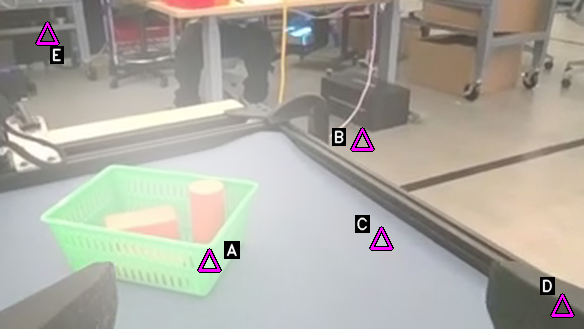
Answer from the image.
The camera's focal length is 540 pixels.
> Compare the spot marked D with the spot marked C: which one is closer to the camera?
the spot marked D
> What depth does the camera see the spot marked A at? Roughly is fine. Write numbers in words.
thirty-eight centimetres
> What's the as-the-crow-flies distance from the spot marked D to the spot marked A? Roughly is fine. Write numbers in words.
thirty-two centimetres
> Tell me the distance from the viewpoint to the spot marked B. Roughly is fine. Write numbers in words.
three hundred centimetres
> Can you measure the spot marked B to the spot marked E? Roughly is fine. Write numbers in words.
two hundred fifty-three centimetres
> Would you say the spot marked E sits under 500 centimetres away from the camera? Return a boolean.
true
